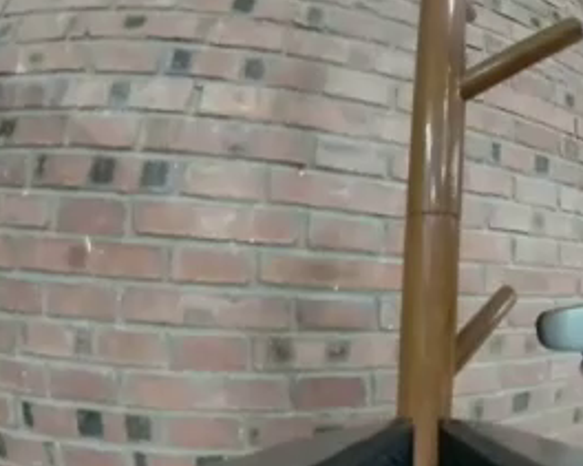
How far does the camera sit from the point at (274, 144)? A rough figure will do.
roughly 50cm

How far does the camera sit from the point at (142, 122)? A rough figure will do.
roughly 50cm

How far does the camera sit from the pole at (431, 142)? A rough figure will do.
roughly 17cm

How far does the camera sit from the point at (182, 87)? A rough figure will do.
roughly 50cm

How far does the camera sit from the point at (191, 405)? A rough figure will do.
roughly 46cm

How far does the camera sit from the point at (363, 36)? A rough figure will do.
roughly 52cm

